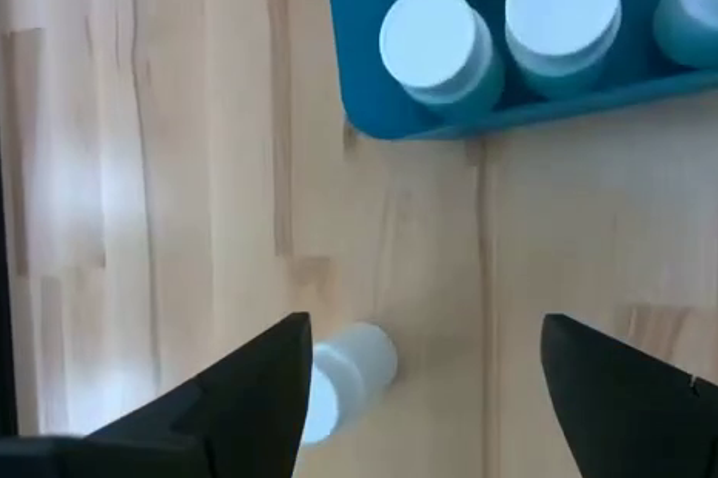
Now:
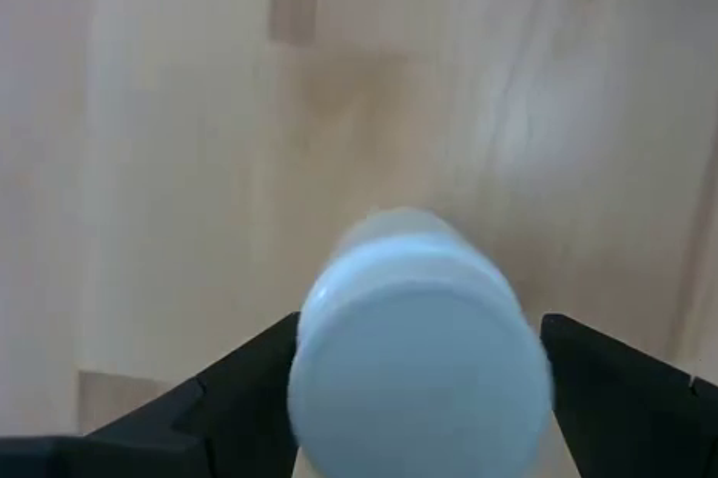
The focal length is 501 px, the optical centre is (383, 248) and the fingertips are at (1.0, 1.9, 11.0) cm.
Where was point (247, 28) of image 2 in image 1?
[266, 251]
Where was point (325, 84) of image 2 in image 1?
[299, 272]
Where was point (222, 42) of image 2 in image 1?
[257, 258]
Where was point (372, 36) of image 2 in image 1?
[315, 248]
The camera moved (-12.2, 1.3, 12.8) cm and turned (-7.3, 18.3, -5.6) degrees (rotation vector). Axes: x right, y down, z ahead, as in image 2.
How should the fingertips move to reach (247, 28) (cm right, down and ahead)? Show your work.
Match in image 1: (266, 251)
Lens distortion: small
Without the rotation = (266, 251) rotated by (7.3, -18.3, 5.6) degrees = (78, 160)
Shift in x = 78 - 247 = -169 px
Pixels from centre = 78 - 383 = -305 px
Depth = (focal length * move right - pixels from centre * move ahead) / shift = (501 * (-12.2) - (-305) * 12.8) / (-169) = (-6112.2 - (-3904)) / (-169) = -2208.2 / (-169) = 13.1 cm
Right of the camera = (x - centre x) * depth / focal length = (247 - 383) * 13.1 / 501 = -3.6 cm
Down from the camera = (y - centre y) * depth / focal length = (28 - 248) * 13.1 / 501 = -5.8 cm
From the fingertips = (right, down, depth) - fingertips = (-3.6, -5.8, 13.1) - (1.0, 1.9, 11.0) = (-4.6, -7.7, 2.1) cm
Between the fingers? no
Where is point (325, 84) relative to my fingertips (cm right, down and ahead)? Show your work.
Match in image 1: (299, 272)
Lens distortion: small
Without the rotation = (299, 272) rotated by (7.3, -18.3, 5.6) degrees = (119, 189)
Shift in x = 119 - 325 = -206 px
Pixels from centre = 119 - 383 = -264 px
Depth = (focal length * move right - pixels from centre * move ahead) / shift = (501 * (-12.2) - (-264) * 12.8) / (-206) = (-6112.2 - (-3379.2)) / (-206) = -2733 / (-206) = 13.3 cm
Right of the camera = (x - centre x) * depth / focal length = (325 - 383) * 13.3 / 501 = -1.5 cm
Down from the camera = (y - centre y) * depth / focal length = (84 - 248) * 13.3 / 501 = -4.4 cm
From the fingertips = (right, down, depth) - fingertips = (-1.5, -4.4, 13.3) - (1.0, 1.9, 11.0) = (-2.5, -6.3, 2.3) cm
Between the fingers? no
